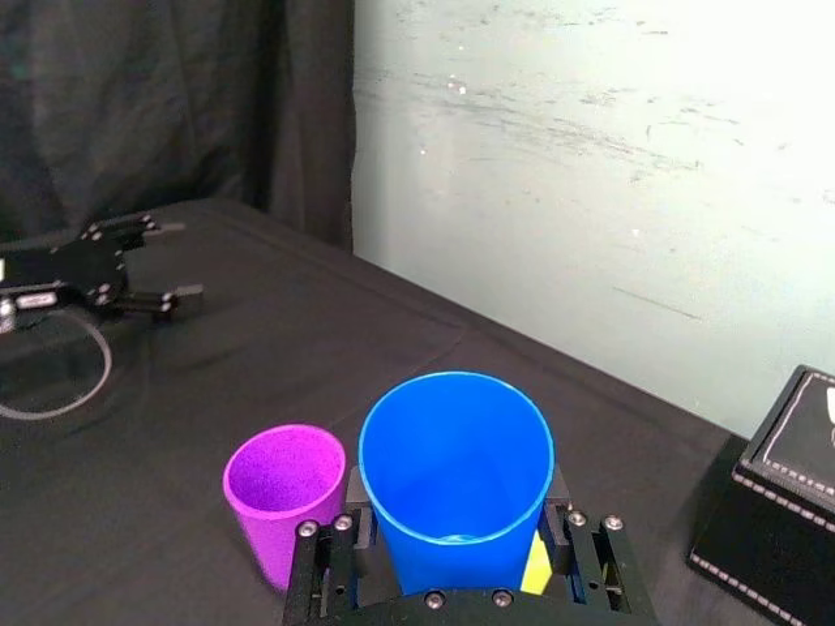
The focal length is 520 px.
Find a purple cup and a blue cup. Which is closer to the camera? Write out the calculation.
Purple cup: pixel (283, 496), depth ≈ 32.4 cm
Blue cup: pixel (455, 476), depth ≈ 19.8 cm
Compare the depths: 19.8 < 32.4
Answer: blue cup
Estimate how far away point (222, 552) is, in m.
0.32
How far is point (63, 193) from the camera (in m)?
0.74
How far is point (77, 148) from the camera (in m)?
0.72
